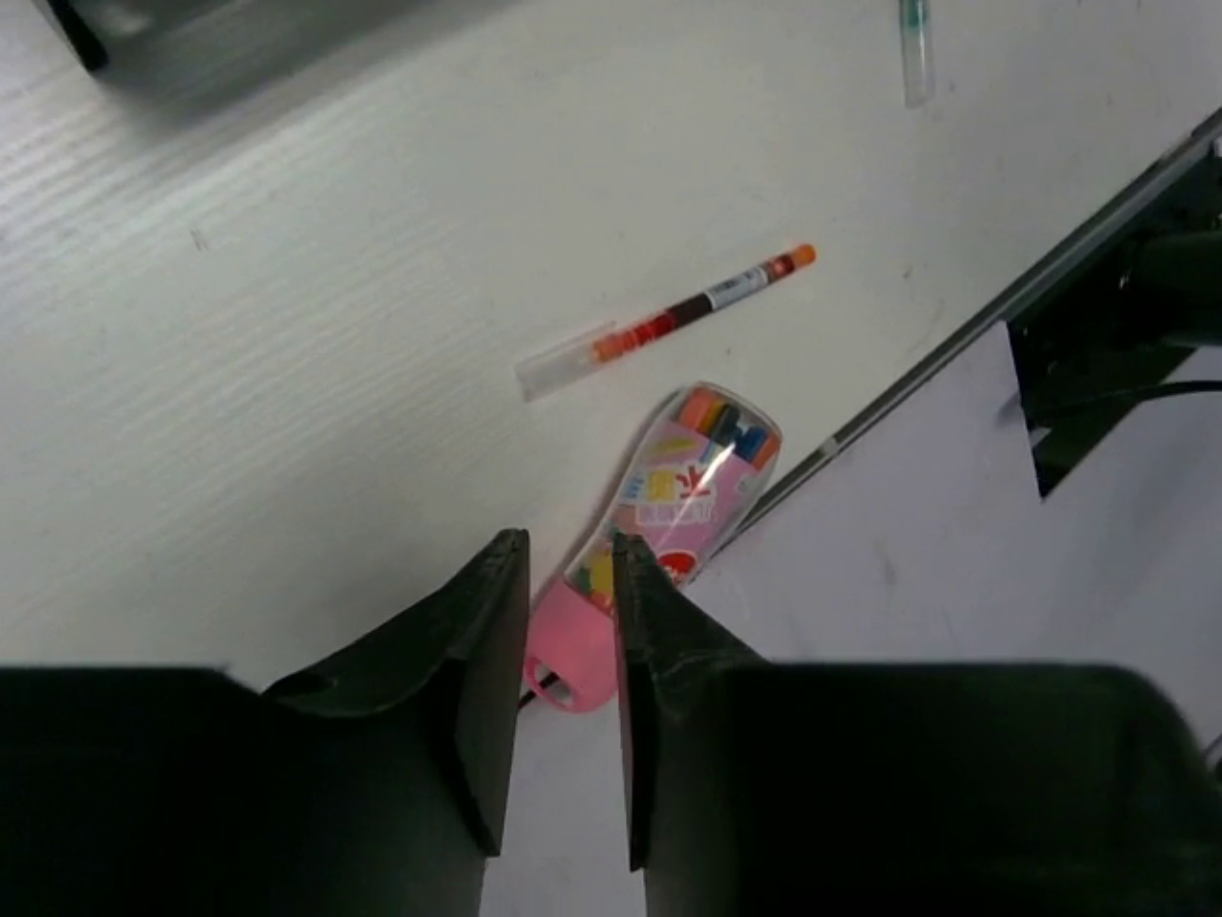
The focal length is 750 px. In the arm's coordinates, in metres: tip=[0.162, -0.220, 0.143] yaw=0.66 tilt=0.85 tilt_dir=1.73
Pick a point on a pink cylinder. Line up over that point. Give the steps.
Pink cylinder: at (669, 501)
Spot straight below the gripper: (404, 458)
Error right in the picture ≈ 0.086 m
Error up in the picture ≈ -0.017 m
Picture right, in the arm's axes = (cos(yaw), sin(yaw)) = (cos(0.66), sin(0.66)) = (0.790, 0.613)
Picture up, in the arm's axes = (-sin(yaw), cos(yaw)) = (-0.613, 0.790)
Move = error right × picture right + error up × picture up = 0.086 × (0.790, 0.613) + (-0.017) × (-0.613, 0.790) = (0.078, 0.039) m
Goal = tip + move = (0.162, -0.220) + (0.078, 0.039) = (0.240, -0.181) m
Distance to move = √(0.078² + 0.039²) = 0.087 m
Already lined up (within 0.02 m)? 0.087 ≥ 0.02, so no
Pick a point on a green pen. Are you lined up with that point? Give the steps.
Green pen: at (917, 48)
Spot straight below the gripper: (404, 458)
Error right in the picture ≈ 0.232 m
Error up in the picture ≈ 0.170 m
Picture right, in the arm's axes = (cos(yaw), sin(yaw)) = (cos(0.66), sin(0.66)) = (0.790, 0.613)
Picture up, in the arm's axes = (-sin(yaw), cos(yaw)) = (-0.613, 0.790)
Move = error right × picture right + error up × picture up = 0.232 × (0.790, 0.613) + 0.170 × (-0.613, 0.790) = (0.079, 0.277) m
Goal = tip + move = (0.162, -0.220) + (0.079, 0.277) = (0.241, 0.057) m
Distance to move = √(0.079² + 0.277²) = 0.288 m
Lined up (within 0.02 m)? 0.288 ≥ 0.02, so no
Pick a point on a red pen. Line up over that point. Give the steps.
Red pen: at (669, 325)
Spot straight below the gripper: (404, 458)
Error right in the picture ≈ 0.103 m
Error up in the picture ≈ 0.046 m
Picture right, in the arm's axes = (cos(yaw), sin(yaw)) = (cos(0.66), sin(0.66)) = (0.790, 0.613)
Picture up, in the arm's axes = (-sin(yaw), cos(yaw)) = (-0.613, 0.790)
Move = error right × picture right + error up × picture up = 0.103 × (0.790, 0.613) + 0.046 × (-0.613, 0.790) = (0.053, 0.099) m
Goal = tip + move = (0.162, -0.220) + (0.053, 0.099) = (0.215, -0.121) m
Distance to move = √(0.053² + 0.099²) = 0.112 m
Already lined up (within 0.02 m)? 0.112 ≥ 0.02, so no
